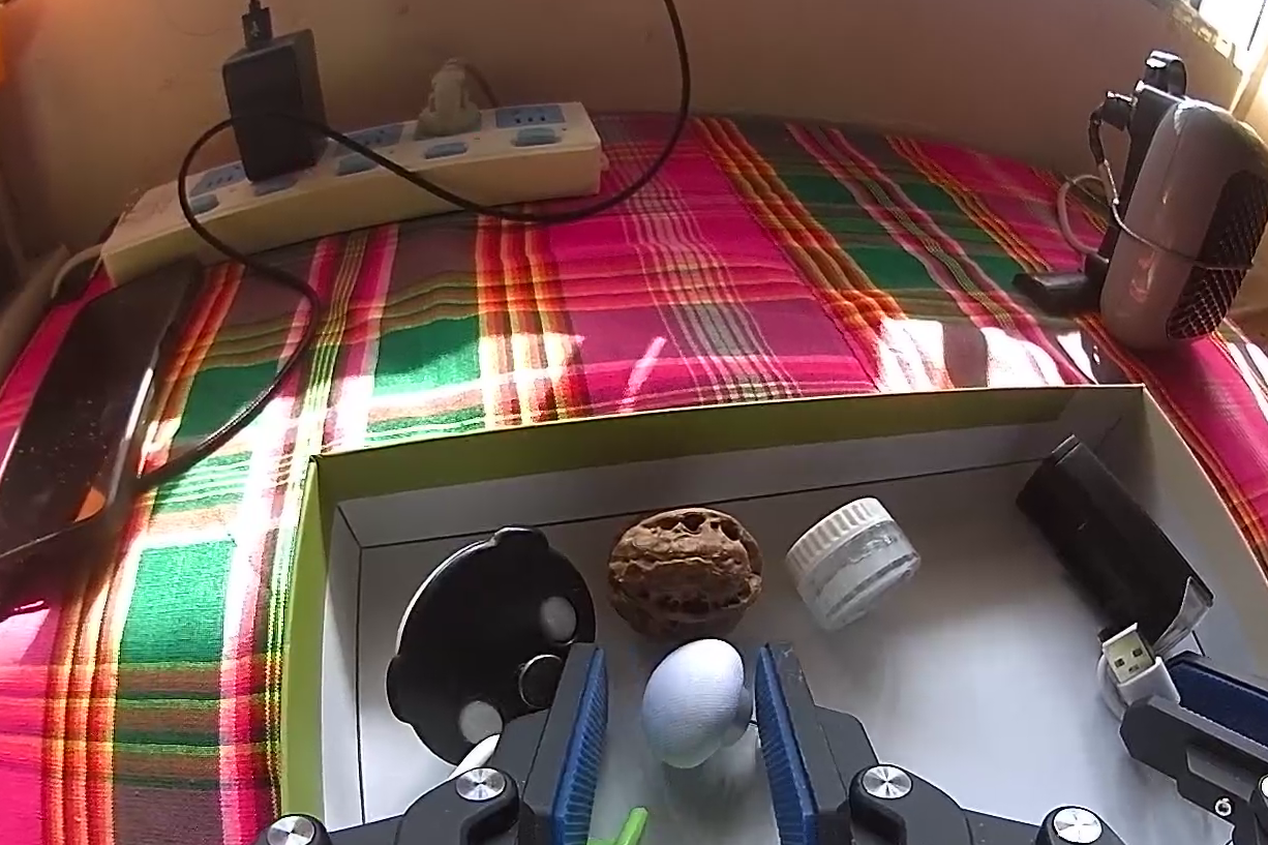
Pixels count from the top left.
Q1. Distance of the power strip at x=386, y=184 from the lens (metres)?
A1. ~0.234m

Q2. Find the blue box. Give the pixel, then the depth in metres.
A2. There isn't a blue box in this view.

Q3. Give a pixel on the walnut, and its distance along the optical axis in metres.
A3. x=686, y=575, 0.124m

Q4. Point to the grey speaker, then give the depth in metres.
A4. x=1186, y=220, 0.190m

